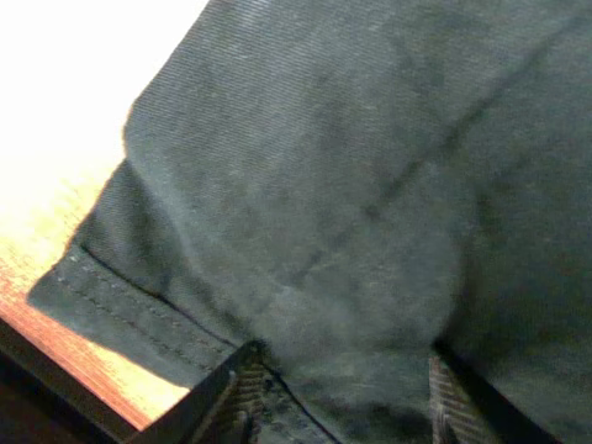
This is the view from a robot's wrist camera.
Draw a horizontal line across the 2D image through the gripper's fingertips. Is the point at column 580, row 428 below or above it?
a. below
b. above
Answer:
a. below
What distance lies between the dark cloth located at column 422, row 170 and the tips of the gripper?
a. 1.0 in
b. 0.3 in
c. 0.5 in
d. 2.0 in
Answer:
d. 2.0 in
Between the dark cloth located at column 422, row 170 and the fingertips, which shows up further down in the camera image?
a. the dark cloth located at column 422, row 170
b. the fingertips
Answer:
b. the fingertips
